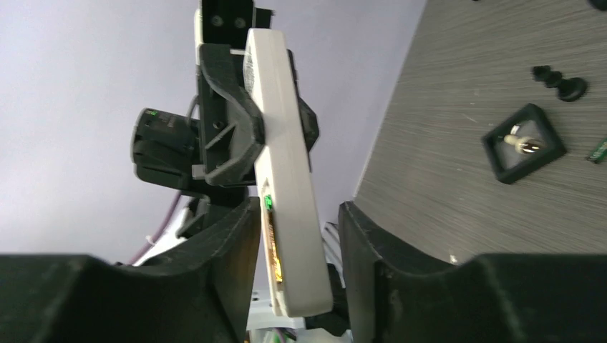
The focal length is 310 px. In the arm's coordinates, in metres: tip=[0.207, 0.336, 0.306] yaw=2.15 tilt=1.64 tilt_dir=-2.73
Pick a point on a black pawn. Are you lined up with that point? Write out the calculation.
Black pawn: at (572, 87)
Where the gripper would land, going straight down: (298, 207)
Offset right in the image ≈ 0.088 m
Offset up in the image ≈ 0.196 m
Image right, in the arm's axes = (cos(yaw), sin(yaw)) = (cos(2.15), sin(2.15)) = (-0.547, 0.837)
Image up, in the arm's axes = (-sin(yaw), cos(yaw)) = (-0.837, -0.547)
Move = offset right × image right + offset up × image up = 0.088 × (-0.547, 0.837) + 0.196 × (-0.837, -0.547) = (-0.212, -0.034) m
New position = tip + move = (0.207, 0.336) + (-0.212, -0.034) = (-0.005, 0.302) m
Distance to move = √((-0.212)² + (-0.034)²) = 0.215 m
Lined up (within 0.02 m)? 0.215 ≥ 0.02, so no
